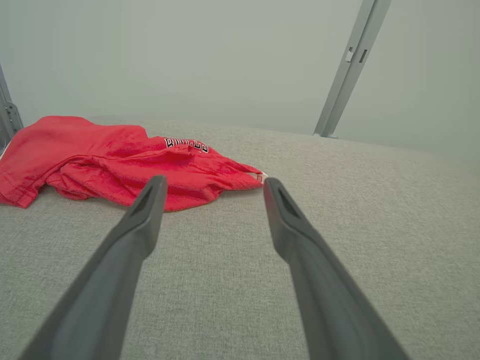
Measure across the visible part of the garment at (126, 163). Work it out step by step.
Physical size ≈ 28.2 cm
Endpoints: (0, 161), (249, 166)
Size in pixels = √((249 − 0)² + (166 − 161)²) = 249 px
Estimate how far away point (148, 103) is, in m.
0.64
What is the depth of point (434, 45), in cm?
60.8
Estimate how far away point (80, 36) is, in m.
0.52
